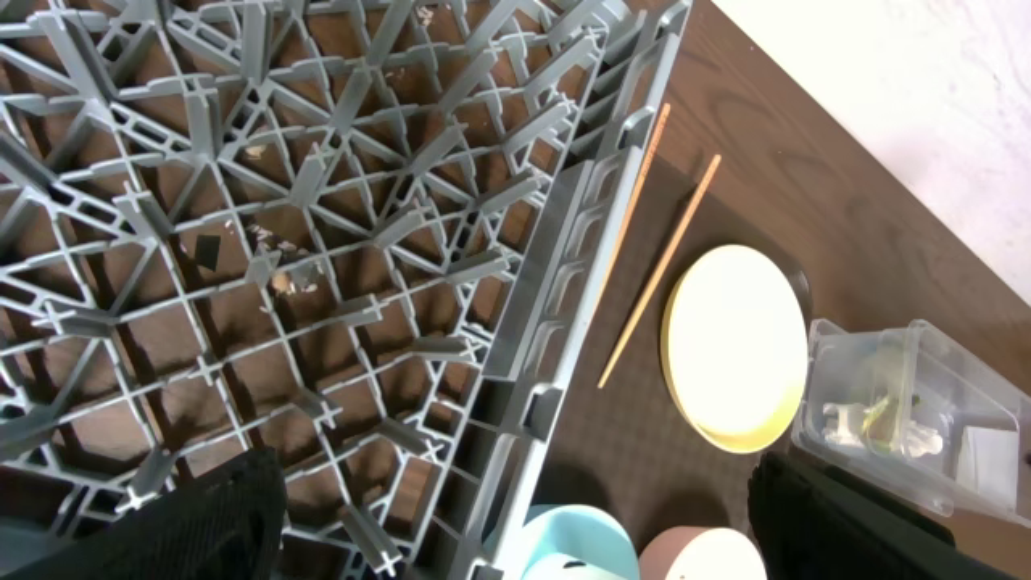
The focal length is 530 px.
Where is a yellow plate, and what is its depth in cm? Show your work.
Pixel: (735, 348)
Edges: (733, 245), (733, 451)
Apparent size = 451 − 245 = 206 px
Physical size ≈ 18.6 cm
Distance = focal length × physical size ÷ apparent size = 530 × 18.6 ÷ 206 = 47.9 cm
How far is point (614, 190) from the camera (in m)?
0.321
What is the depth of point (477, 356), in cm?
36.1
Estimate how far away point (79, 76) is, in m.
0.238
